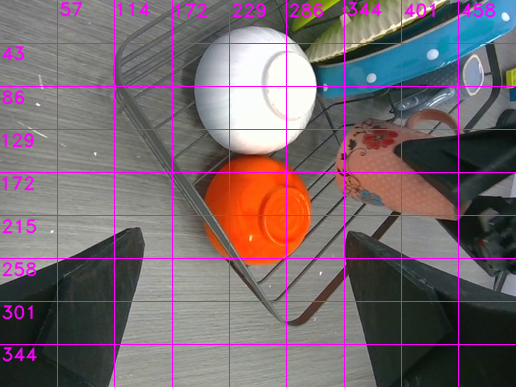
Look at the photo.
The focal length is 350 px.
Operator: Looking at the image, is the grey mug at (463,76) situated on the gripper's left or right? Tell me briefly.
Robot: Going by the photo, right.
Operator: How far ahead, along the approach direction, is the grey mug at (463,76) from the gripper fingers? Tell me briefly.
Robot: 0.265 m along the approach axis.
